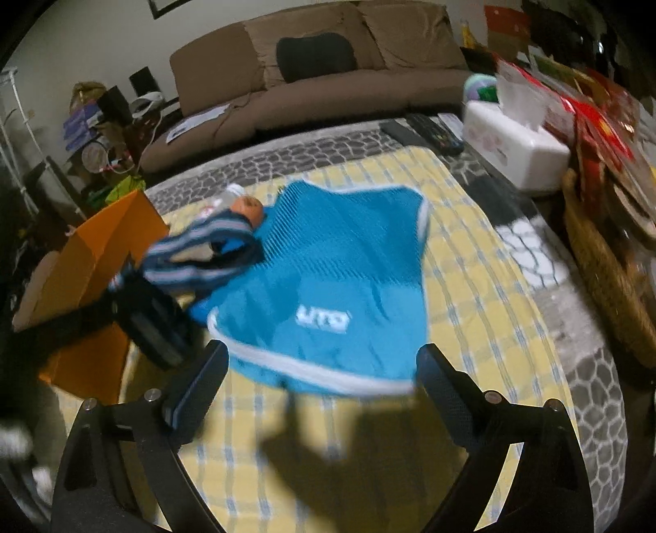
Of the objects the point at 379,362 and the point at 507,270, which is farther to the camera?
the point at 507,270

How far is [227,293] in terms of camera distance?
20.6 cm

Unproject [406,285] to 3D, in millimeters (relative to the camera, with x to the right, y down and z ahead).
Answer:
(64, 11, 184)

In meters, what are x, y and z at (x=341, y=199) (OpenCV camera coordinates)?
(0.021, -0.079, 0.268)

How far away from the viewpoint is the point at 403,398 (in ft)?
0.539

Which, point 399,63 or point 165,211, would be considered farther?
point 399,63

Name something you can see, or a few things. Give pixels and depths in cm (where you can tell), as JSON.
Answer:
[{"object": "white tissue box", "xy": [517, 144], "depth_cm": 22.0}, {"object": "brown sofa", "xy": [312, 82], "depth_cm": 90.8}, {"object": "wicker basket", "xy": [607, 271]}]

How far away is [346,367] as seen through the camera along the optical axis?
0.165 meters

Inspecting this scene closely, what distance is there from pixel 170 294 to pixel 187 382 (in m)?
0.150

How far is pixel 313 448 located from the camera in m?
0.153

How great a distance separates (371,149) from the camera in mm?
399

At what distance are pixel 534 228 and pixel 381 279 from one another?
226mm

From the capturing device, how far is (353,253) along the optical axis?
0.218m

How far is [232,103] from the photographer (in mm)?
945

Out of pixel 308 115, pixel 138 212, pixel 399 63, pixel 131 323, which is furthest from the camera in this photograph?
pixel 399 63

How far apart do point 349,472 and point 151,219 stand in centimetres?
39.8

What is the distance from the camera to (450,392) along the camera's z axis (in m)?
0.075

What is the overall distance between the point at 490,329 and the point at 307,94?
1000mm
